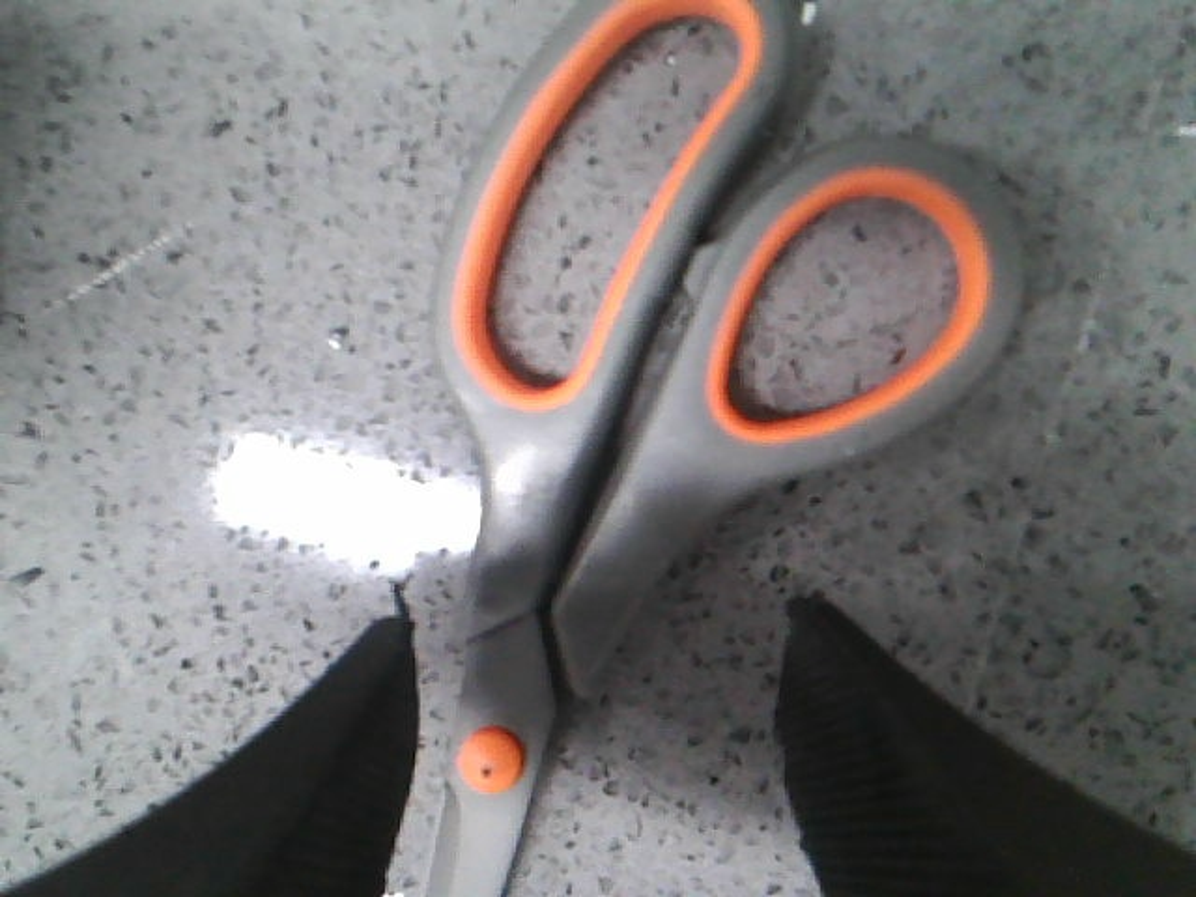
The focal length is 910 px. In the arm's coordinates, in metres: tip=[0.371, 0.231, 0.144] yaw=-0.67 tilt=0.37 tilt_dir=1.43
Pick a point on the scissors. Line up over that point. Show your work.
Scissors: pixel (587, 509)
Spot straight below the gripper: (628, 646)
Gap right in the image ≈ -0.005 m
Gap up in the image ≈ 0.020 m
Image right, in the arm's axes = (cos(yaw), sin(yaw)) = (cos(-0.67), sin(-0.67)) = (0.784, -0.621)
Image up, in the arm's axes = (-sin(yaw), cos(yaw)) = (0.621, 0.784)
Move = gap right · image right + gap up · image up = -0.005 · (0.784, -0.621) + 0.020 · (0.621, 0.784) = (0.009, 0.019) m
Goal = tip + move = (0.371, 0.231) + (0.009, 0.019) = (0.380, 0.250) m
Length of the move = √(0.009² + 0.019²) = 0.021 m
Lined up before the move (within 0.02 m)? 0.021 ≥ 0.02, so no
